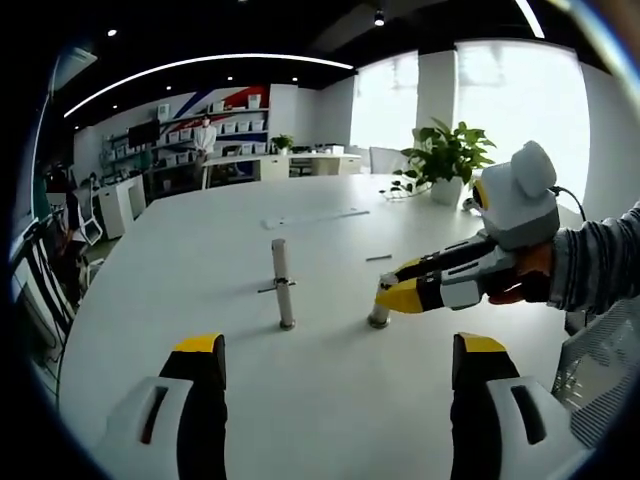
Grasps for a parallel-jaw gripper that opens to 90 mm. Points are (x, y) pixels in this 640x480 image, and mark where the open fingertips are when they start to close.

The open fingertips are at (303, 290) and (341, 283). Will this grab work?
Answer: No

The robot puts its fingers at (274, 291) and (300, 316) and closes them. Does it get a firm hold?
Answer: Yes

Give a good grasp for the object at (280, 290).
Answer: [[266, 307], [301, 301]]

